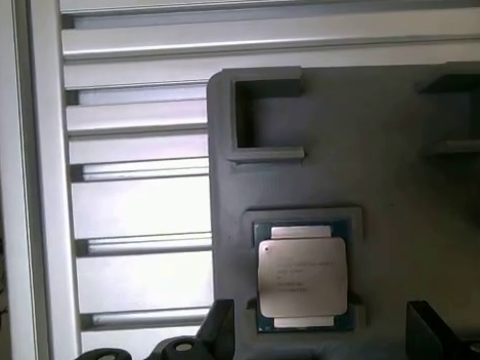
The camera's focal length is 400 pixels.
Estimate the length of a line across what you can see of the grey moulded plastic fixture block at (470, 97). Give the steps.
Actual size ≈ 3.7 cm
Edges: (469, 63), (473, 152)
Size in pixels = √((473 − 469)² + (152 − 63)²) = 89 px
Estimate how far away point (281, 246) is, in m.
0.19
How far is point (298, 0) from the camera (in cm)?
20.8
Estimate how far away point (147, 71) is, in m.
0.21
